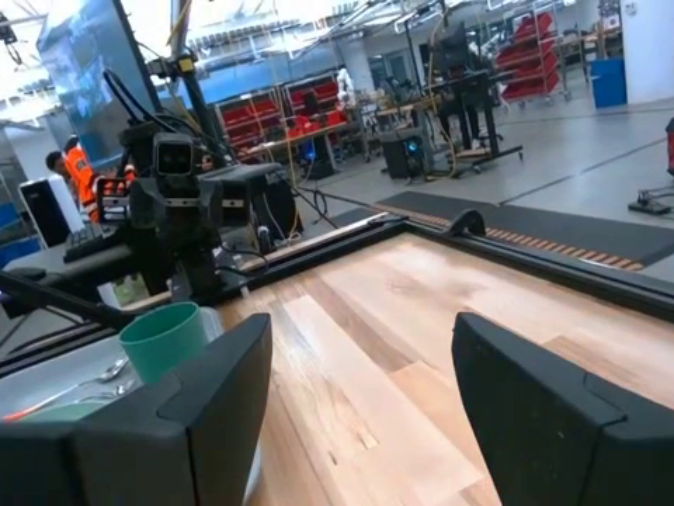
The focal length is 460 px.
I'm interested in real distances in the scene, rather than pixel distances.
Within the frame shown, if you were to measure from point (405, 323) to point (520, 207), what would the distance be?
382.5 cm

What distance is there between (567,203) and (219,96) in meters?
3.79

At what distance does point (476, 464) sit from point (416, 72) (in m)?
5.67

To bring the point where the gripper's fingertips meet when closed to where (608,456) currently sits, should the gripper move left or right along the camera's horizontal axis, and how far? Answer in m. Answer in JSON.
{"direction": "right", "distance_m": 0.027}

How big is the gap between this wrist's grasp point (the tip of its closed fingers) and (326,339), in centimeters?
43.5

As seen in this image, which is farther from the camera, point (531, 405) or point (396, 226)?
point (396, 226)

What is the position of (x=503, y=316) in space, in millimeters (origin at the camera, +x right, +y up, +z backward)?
(175, -68, -484)

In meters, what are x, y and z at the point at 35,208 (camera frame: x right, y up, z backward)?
(-1.340, 0.197, -1.947)

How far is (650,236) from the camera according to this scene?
2956mm

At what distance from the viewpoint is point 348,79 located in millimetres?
5488

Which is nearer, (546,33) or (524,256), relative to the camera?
(524,256)

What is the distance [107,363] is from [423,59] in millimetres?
5667

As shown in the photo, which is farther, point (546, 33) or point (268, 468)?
point (546, 33)

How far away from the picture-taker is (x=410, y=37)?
537.1 centimetres

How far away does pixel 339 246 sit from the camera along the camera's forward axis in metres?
0.81

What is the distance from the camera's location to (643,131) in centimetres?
485.0

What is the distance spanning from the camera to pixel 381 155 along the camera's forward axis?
606.8 centimetres

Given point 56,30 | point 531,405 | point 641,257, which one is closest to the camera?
point 531,405

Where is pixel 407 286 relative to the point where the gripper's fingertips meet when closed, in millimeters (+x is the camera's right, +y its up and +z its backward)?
(89, -26, -510)

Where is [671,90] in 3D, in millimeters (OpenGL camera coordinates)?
(3651, 1772, -5050)

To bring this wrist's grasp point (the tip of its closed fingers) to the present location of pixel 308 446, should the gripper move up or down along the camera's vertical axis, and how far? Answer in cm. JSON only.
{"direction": "down", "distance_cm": 14.2}

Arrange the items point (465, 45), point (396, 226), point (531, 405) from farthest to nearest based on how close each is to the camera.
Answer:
point (465, 45)
point (396, 226)
point (531, 405)

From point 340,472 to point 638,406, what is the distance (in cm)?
31.4

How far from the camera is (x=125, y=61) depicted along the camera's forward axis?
1.01 meters

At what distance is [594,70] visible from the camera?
554.2cm

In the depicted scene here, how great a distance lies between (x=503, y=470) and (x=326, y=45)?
590.8cm

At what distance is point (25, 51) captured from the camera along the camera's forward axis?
4.51 m
